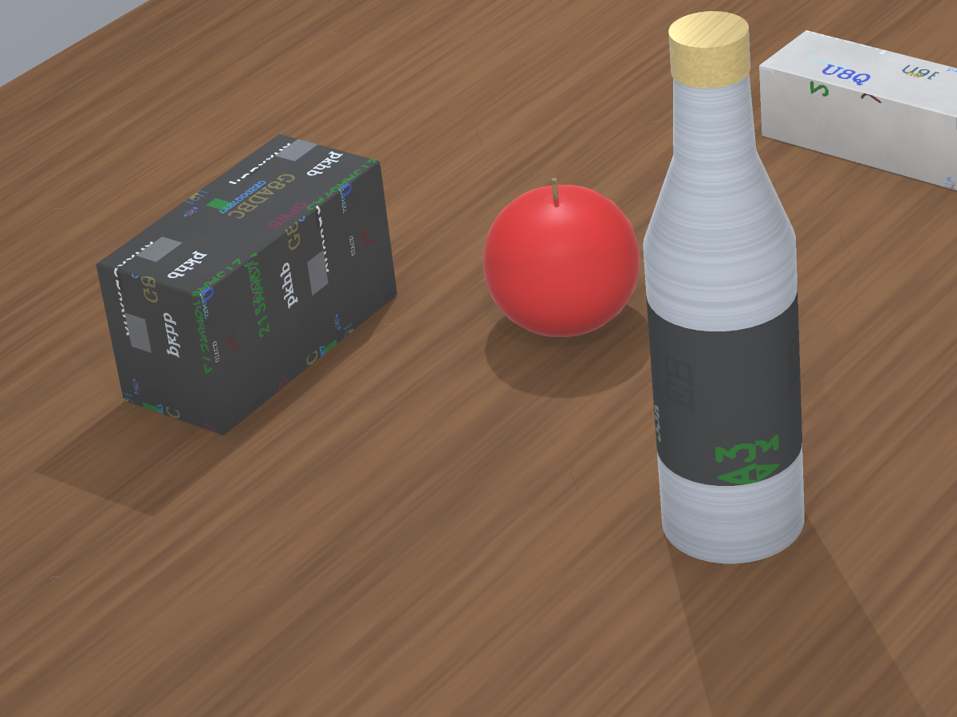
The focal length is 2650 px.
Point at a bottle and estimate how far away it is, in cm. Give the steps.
Pixel: (722, 315)
Edge pixels: (646, 290), (797, 284)
Apparent size = sqrt((797 - 646)^2 + (290 - 284)^2) = 151 px
Real size: about 5.9 cm
Depth = focal length * real size / apparent size = 2650 * 5.9 / 151 = 103.5 cm
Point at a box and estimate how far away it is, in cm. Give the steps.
Pixel: (248, 282)
Edge pixels: (119, 378), (383, 190)
Apparent size = sqrt((383 - 119)^2 + (378 - 190)^2) = 324 px
Real size: about 15.4 cm
Depth = focal length * real size / apparent size = 2650 * 15.4 / 324 = 126.0 cm
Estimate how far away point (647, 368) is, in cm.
122.1
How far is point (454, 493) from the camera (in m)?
1.154
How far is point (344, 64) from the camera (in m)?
1.504
